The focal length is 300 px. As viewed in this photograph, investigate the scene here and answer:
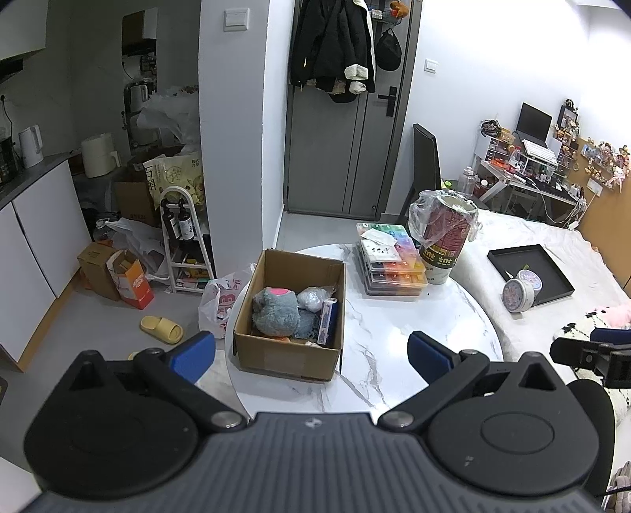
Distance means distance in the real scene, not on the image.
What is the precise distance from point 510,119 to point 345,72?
1.316 m

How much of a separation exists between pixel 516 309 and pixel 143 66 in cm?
345.3

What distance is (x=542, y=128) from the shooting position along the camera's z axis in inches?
61.73

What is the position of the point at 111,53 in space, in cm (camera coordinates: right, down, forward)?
(-136.0, -141.8, 123.2)

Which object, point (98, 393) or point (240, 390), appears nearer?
point (98, 393)

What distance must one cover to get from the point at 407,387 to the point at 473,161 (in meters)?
2.003

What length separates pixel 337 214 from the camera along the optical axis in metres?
2.248

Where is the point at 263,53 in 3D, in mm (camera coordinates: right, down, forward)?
(-164, -710, 796)

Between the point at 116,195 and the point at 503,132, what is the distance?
262.4 centimetres

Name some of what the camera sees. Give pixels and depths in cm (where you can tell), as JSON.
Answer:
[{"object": "yellow slipper", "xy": [162, 328], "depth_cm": 121.9}, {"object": "pink plush", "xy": [615, 316]}, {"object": "blue-edged packet", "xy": [328, 322], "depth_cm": 46.1}, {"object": "open cardboard box", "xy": [252, 336]}, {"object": "round white marble table", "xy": [394, 336], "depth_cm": 53.4}, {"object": "plastic bag", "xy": [423, 216], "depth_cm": 59.4}]

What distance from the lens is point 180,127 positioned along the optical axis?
112.2 cm

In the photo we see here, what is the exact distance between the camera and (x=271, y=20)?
758 millimetres

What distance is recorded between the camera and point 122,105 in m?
1.495

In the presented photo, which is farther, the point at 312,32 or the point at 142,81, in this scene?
the point at 142,81

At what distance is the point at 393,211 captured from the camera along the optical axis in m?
2.197

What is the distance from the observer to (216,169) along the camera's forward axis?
1076 mm

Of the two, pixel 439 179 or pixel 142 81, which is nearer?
pixel 439 179

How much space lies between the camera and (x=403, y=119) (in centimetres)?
173.6
